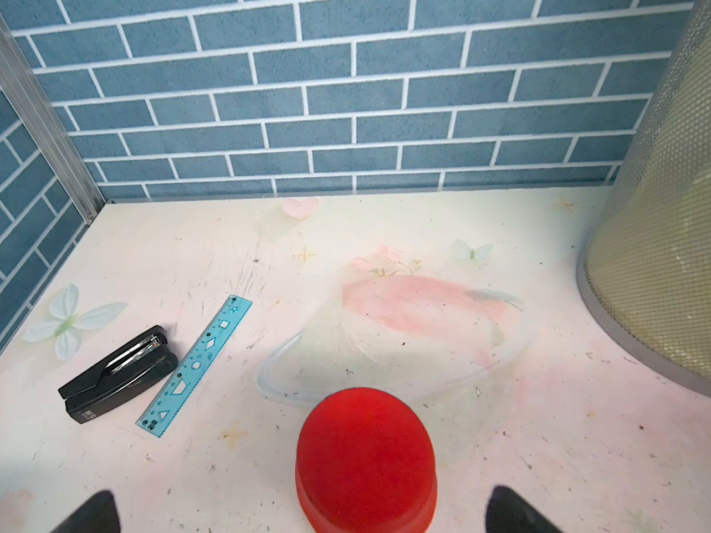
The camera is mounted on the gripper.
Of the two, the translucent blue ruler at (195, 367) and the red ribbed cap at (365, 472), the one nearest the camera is the red ribbed cap.
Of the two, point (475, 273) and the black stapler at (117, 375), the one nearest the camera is the black stapler at (117, 375).
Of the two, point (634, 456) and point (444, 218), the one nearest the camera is point (634, 456).
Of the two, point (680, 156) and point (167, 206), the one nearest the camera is point (680, 156).
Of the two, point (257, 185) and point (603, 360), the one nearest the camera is point (603, 360).
